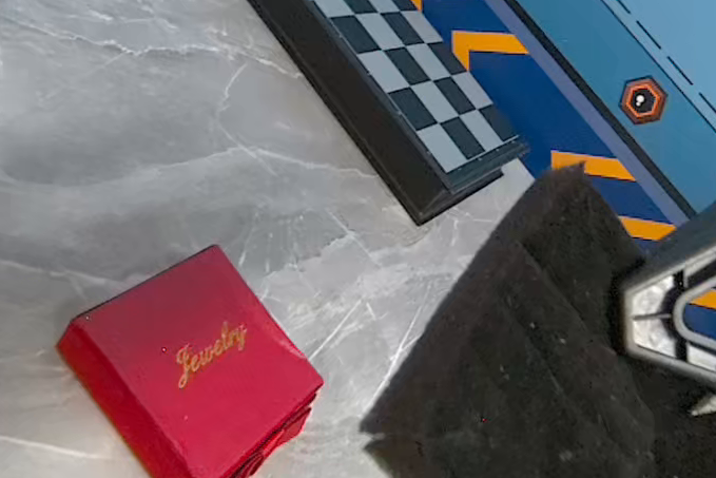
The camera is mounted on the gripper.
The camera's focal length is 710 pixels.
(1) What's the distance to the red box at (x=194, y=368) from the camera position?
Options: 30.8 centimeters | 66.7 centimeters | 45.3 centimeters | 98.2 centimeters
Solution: 30.8 centimeters
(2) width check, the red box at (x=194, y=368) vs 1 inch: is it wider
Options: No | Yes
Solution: Yes
